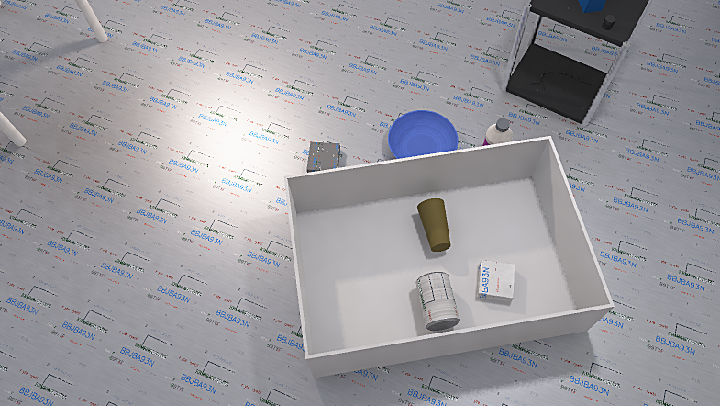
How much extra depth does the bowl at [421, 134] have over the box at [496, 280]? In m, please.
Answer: Approximately 0.22 m
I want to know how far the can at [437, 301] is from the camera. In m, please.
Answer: Approximately 1.26 m
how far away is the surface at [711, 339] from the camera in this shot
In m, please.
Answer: Approximately 1.28 m
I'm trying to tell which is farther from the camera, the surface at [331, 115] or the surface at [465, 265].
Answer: The surface at [331, 115]
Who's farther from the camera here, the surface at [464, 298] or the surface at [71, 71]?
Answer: The surface at [71, 71]
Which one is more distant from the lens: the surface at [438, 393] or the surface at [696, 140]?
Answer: The surface at [696, 140]
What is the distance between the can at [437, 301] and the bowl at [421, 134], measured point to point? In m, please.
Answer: Approximately 0.48 m
